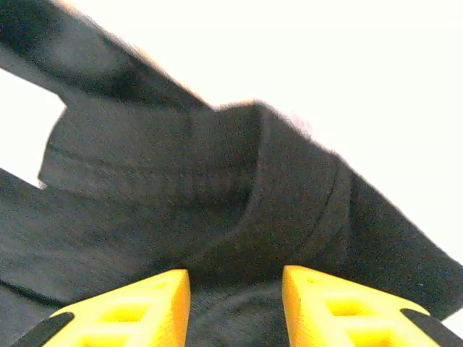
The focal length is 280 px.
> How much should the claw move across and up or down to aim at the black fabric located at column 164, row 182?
Correction is 2.4 cm left and 2.9 cm up.
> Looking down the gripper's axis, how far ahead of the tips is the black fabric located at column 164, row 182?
1.4 cm more.
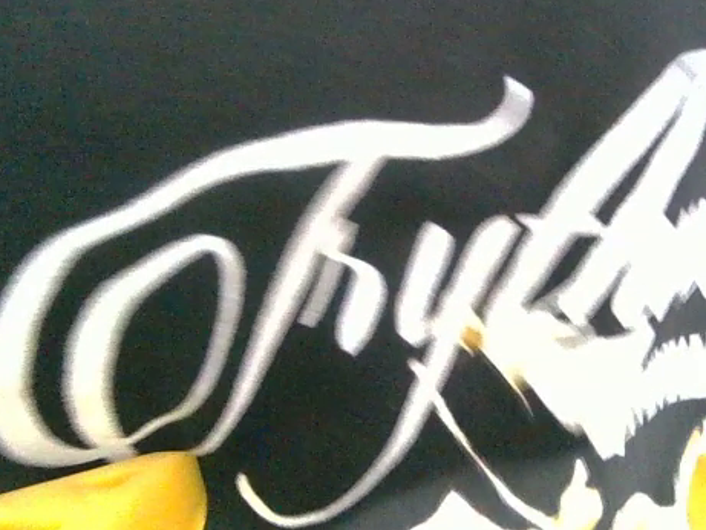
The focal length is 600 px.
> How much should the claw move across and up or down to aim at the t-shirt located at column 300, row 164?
Correction is 2.2 cm left and 4.6 cm up.
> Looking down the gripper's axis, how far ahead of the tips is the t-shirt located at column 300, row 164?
1.9 cm more.
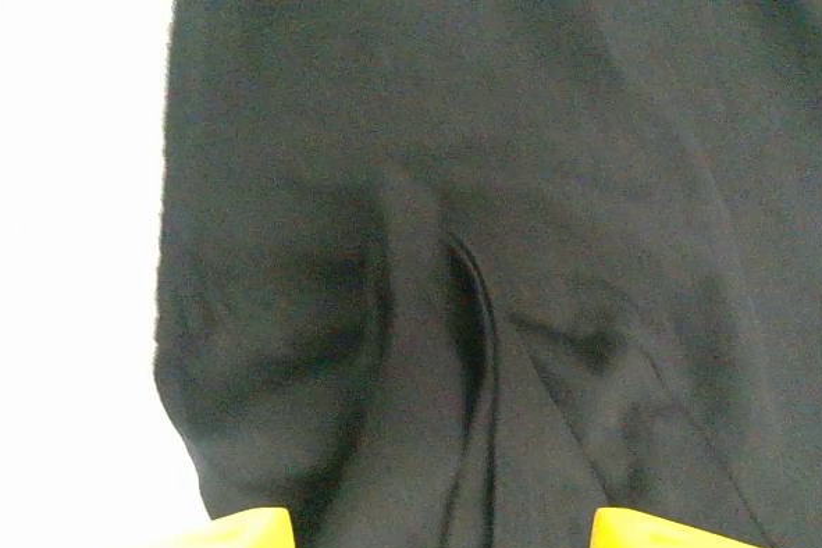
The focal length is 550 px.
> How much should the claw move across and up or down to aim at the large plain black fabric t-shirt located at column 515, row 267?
Correction is 2.2 cm right and 1.8 cm up.
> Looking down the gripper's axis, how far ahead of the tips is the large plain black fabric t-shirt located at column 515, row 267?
9.0 cm more.
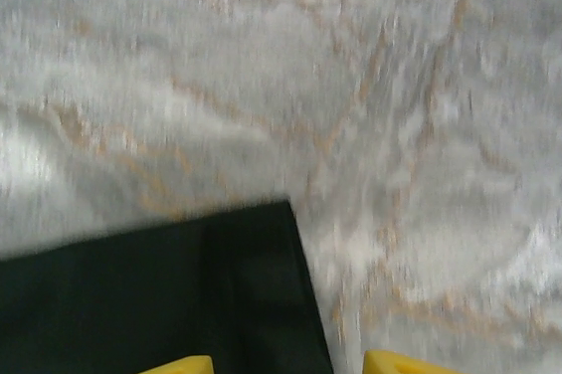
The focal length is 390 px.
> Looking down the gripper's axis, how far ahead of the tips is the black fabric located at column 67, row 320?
5.7 cm more.
